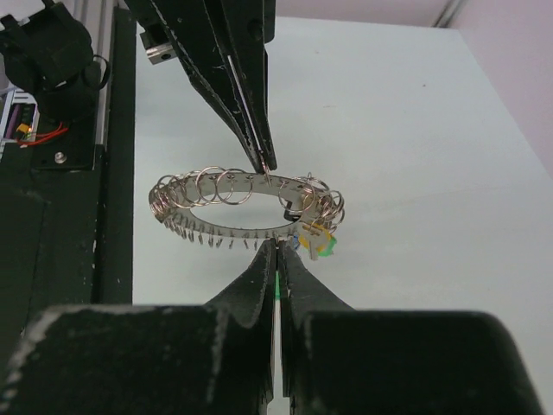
Query: Quick check: how far is the surface at x=434, y=200 from the surface at x=209, y=95 in centimetres? Use a full sentence.
Result: The real-world distance between the surface at x=434, y=200 and the surface at x=209, y=95 is approximately 43.5 centimetres.
Query: What's the camera depth reading for the surface at x=209, y=95 in centimetres? Use a full sentence.
Result: The surface at x=209, y=95 has a depth from the camera of 20.6 centimetres.
Query: Could you estimate how far the surface at x=282, y=389 is from the camera in centimetres? Use a full sentence.
Result: The estimated depth of the surface at x=282, y=389 from the camera is 6.9 centimetres.
Query: Need depth of the surface at x=356, y=103 from the camera. (Unit: centimetres) Use a full sentence.
Result: In camera coordinates, the surface at x=356, y=103 has a depth of 59.6 centimetres.
Query: Which one's further back, the surface at x=519, y=290 or the surface at x=524, y=56? Use a full sentence.
Result: Looking at the surface at x=519, y=290 and the surface at x=524, y=56, the one further back is the surface at x=524, y=56.
Query: Camera-to-surface at x=134, y=188 range in centimetres? Use a full sentence.
Result: The surface at x=134, y=188 sits 44.4 centimetres from the camera.
Query: I'd like the distance from the camera to the surface at x=434, y=200. (Unit: centimetres) Use a full sentence.
Result: The surface at x=434, y=200 appears at a camera distance of 53.0 centimetres.
